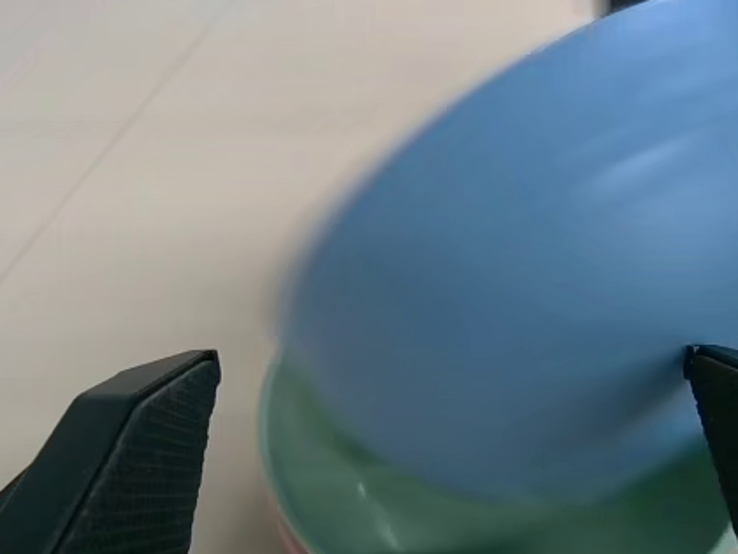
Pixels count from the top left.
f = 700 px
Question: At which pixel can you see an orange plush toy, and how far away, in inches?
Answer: Orange plush toy not visible.

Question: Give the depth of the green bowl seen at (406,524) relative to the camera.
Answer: 8.4 inches.

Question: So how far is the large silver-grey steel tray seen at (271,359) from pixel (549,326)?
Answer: No large silver-grey steel tray in view.

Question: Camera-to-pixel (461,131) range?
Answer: 3.6 inches.

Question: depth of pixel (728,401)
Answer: 3.4 inches.

